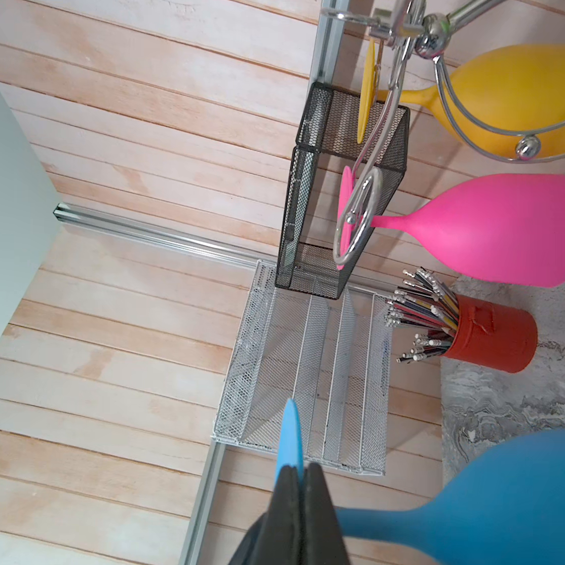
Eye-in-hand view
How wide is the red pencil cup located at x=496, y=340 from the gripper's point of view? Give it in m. About 0.114 m.
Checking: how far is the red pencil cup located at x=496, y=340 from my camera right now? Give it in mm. About 471 mm.
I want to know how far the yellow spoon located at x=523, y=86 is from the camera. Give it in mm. About 254 mm.
